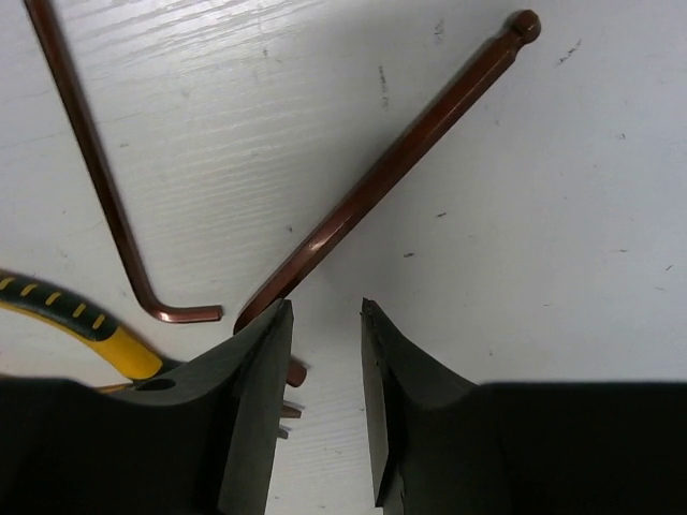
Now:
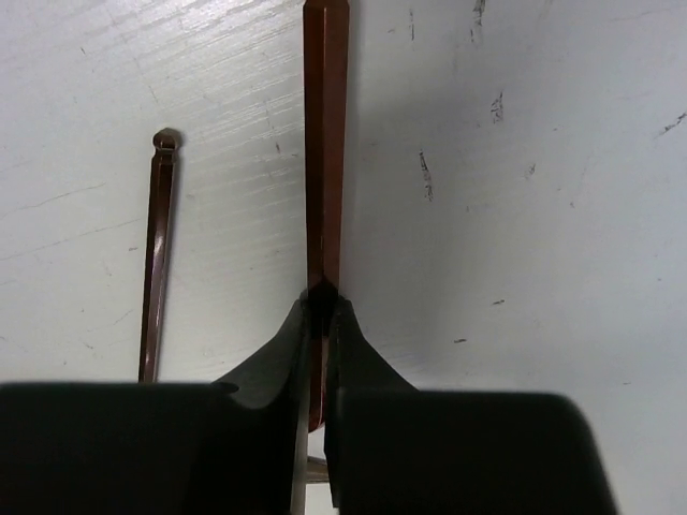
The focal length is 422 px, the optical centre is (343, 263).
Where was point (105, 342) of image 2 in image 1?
[81, 250]
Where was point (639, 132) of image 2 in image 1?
[543, 62]
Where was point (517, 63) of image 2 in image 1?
out of view
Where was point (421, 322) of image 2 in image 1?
[376, 234]
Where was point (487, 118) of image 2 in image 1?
[432, 40]
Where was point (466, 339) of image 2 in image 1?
[414, 253]
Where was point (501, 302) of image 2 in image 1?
[444, 215]
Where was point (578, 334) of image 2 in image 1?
[506, 251]
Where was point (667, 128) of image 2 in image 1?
[562, 60]
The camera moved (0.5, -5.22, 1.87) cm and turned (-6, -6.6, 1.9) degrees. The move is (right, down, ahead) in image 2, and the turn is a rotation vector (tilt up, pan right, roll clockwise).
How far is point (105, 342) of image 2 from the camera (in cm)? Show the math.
Same point in image 1: (81, 250)
Lens distortion: small
With the camera's turn undone = (81, 250) rotated by (6, 6.6, -1.9) degrees = (142, 215)
Parallax in y = 215 - 342 = -127 px
Pixels from centre = 215 - 263 = -48 px
Depth = (focal length * move down - pixels from centre * move ahead) / parallax = (422 * (-5.22) - (-48) * 1.87) / (-127) = (-2202.84 - (-89.76)) / (-127) = -2113.08 / (-127) = 16.6 cm
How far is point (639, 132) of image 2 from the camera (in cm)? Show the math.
Same point in image 1: (543, 62)
Lens distortion: small
With the camera's turn undone = (543, 62) rotated by (6, 6.6, -1.9) degrees = (613, -20)
Parallax in y = -20 - 132 = -152 px
Pixels from centre = -20 - 263 = -283 px
Depth = (focal length * move down - pixels from centre * move ahead) / parallax = (422 * (-5.22) - (-283) * 1.87) / (-152) = (-2202.84 - (-529.21)) / (-152) = -1673.63 / (-152) = 11.0 cm
